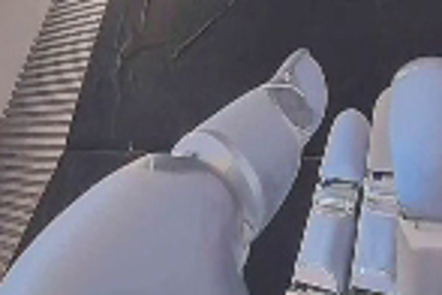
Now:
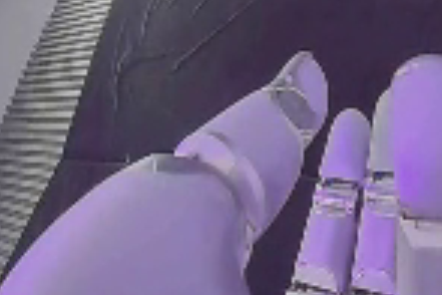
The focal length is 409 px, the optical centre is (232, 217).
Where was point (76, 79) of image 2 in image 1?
[77, 71]
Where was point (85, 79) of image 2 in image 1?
[86, 71]
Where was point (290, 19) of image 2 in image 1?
[290, 0]
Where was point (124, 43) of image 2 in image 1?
[125, 32]
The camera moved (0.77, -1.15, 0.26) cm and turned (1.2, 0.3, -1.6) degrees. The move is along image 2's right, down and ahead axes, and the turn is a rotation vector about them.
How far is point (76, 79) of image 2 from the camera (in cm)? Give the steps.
Same point in image 1: (77, 71)
Lens distortion: too large to triangulate
Depth: about 121.9 cm
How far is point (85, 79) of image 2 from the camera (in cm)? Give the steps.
Same point in image 1: (86, 71)
Lens distortion: too large to triangulate
Depth: about 119.7 cm
